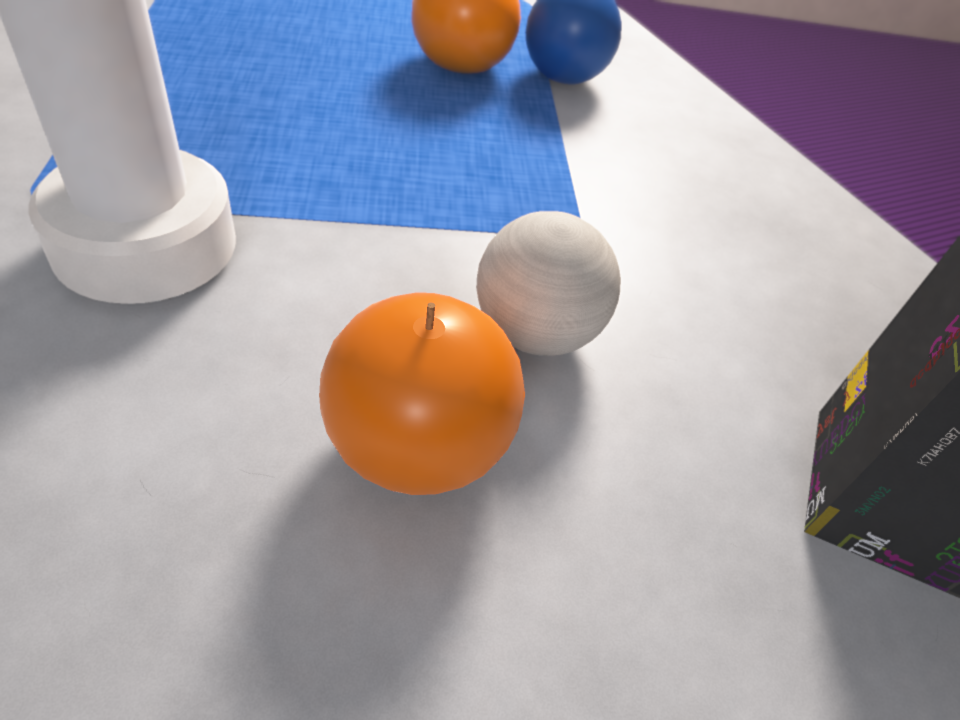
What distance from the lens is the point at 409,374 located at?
21.9 centimetres

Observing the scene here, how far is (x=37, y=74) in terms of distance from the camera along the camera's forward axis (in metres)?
0.247

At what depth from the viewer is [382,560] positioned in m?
0.245

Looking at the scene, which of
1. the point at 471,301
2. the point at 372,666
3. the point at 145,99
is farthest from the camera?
the point at 471,301

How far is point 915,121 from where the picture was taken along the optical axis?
7.201 ft

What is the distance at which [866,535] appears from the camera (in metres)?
0.260

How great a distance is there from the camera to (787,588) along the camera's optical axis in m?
0.256

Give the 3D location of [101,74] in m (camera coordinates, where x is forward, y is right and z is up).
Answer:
(0.249, -0.136, 0.102)

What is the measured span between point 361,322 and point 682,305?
0.189 meters

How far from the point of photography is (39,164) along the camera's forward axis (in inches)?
14.53

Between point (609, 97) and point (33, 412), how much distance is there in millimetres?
409

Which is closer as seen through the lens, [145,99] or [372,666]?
[372,666]

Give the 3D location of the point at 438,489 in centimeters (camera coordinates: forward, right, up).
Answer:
(23.7, -1.4, -4.4)

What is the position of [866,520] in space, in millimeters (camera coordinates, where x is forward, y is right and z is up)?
(255, 142, -59)

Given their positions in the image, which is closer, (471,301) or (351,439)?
(351,439)

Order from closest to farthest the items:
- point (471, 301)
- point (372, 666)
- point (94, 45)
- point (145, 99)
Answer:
point (372, 666) < point (94, 45) < point (145, 99) < point (471, 301)

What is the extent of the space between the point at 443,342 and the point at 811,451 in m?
0.180

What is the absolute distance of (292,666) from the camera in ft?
0.714

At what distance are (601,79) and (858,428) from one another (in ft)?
1.151

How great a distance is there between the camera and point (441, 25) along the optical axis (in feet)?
1.470

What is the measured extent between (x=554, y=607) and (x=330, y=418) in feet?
0.333

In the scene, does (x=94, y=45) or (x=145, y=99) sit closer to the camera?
(x=94, y=45)

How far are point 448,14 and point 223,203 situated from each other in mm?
220
